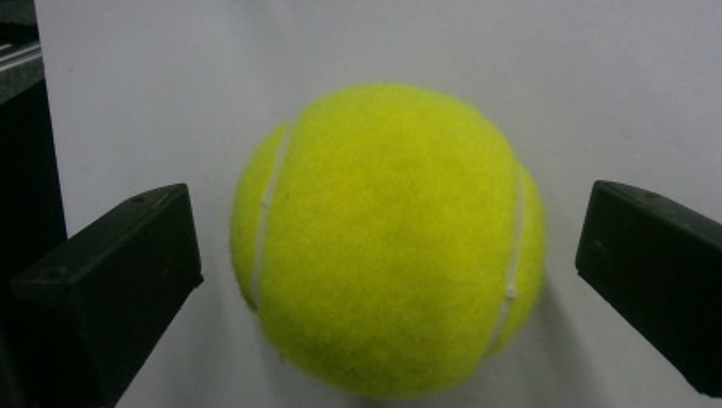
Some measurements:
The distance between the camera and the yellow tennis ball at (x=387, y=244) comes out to 61 millimetres.
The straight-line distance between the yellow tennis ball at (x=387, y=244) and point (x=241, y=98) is 109 millimetres.
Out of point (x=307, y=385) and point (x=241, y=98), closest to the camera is point (x=307, y=385).
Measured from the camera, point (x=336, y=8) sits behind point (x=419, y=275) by 95 millimetres.
